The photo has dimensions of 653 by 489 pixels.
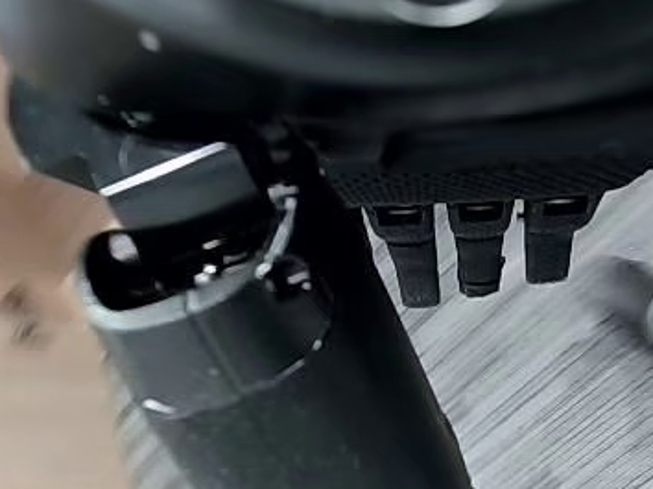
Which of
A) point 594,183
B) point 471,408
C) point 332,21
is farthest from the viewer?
point 471,408

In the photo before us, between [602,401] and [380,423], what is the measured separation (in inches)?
22.93

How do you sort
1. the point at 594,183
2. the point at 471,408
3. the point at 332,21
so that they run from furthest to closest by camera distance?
1. the point at 471,408
2. the point at 594,183
3. the point at 332,21

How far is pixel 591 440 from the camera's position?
547mm

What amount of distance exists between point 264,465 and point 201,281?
2.2cm

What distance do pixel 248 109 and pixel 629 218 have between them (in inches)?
24.26

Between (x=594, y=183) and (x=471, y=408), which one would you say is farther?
(x=471, y=408)

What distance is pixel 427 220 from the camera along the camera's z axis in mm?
122

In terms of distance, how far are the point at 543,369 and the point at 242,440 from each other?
602 millimetres

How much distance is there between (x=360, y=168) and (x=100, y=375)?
91.5 cm

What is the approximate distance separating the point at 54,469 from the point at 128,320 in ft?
2.77

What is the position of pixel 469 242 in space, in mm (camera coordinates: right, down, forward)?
(37, -1, 145)

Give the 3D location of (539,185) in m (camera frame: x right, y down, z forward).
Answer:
(0.029, -0.008, 0.075)

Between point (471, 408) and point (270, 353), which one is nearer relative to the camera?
point (270, 353)

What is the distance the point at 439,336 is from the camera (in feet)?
2.23

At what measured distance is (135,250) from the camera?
0.07m

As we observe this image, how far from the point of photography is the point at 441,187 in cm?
7.7

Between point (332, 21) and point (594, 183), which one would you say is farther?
point (594, 183)

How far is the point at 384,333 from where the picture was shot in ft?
0.22

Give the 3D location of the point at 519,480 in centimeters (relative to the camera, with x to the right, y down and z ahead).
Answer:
(21.7, 26.8, 58.2)

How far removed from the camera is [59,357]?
0.86m

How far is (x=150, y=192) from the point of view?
6.4 centimetres

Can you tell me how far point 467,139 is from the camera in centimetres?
6.3
